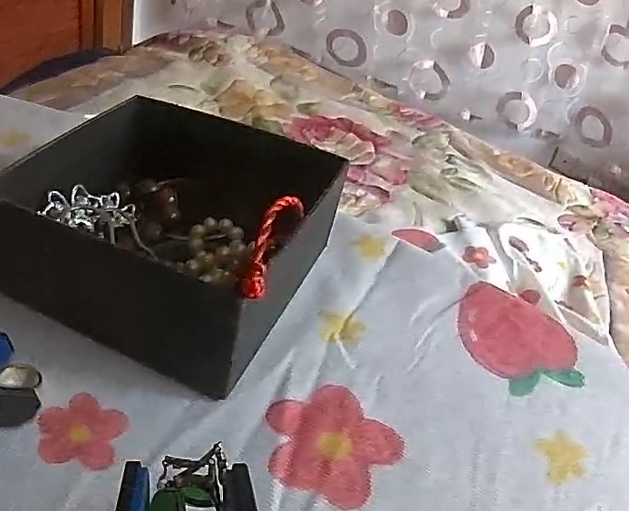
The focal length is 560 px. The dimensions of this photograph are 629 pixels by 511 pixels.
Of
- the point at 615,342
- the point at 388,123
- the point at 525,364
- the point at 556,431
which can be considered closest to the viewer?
the point at 556,431

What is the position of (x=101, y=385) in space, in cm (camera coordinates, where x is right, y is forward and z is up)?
(-8.4, 20.6, -5.1)

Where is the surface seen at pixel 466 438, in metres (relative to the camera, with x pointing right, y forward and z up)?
(0.069, 0.229, -0.076)

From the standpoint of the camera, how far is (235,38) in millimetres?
1338

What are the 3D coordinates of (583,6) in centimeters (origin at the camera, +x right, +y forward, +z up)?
(95.0, 161.1, 85.9)

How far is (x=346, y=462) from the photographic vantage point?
20.5cm

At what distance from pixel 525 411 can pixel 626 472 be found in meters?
0.07

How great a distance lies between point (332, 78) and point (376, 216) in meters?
0.60

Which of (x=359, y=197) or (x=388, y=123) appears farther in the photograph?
(x=388, y=123)

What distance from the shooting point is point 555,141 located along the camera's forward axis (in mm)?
1903

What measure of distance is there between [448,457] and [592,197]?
3.787 feet

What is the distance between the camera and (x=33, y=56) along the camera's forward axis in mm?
1080

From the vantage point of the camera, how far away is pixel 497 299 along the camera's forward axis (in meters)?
0.31

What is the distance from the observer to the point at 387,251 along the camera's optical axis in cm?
32.5

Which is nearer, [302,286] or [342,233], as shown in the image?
[302,286]

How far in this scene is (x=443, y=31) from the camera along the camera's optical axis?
6.060 ft

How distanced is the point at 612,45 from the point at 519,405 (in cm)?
186.7

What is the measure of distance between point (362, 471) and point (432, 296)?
124mm

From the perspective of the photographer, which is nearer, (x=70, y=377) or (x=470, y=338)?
(x=70, y=377)

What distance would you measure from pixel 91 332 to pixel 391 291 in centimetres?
15.6

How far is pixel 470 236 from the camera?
90.4cm

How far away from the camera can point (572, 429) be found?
0.25 meters

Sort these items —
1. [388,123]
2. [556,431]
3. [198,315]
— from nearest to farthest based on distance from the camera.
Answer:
1. [198,315]
2. [556,431]
3. [388,123]
